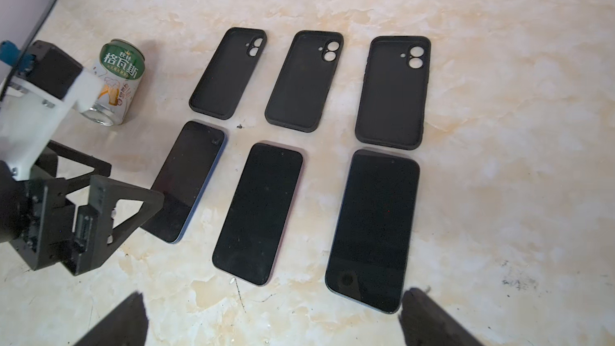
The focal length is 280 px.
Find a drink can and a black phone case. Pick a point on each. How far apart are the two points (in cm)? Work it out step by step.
Drink can: at (119, 66), depth ≈ 40.5 cm
Black phone case: at (220, 87), depth ≈ 41.1 cm
Gap across the image ≈ 14.9 cm
Depth gap = 41.1 - 40.5 = 0.6 cm
Distance = √(gap across the image² + depth gap²) = √(14.9² + 0.6²) = 14.9 cm
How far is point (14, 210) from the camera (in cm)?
19.6
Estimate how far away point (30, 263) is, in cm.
19.8
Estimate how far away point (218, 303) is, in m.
0.296
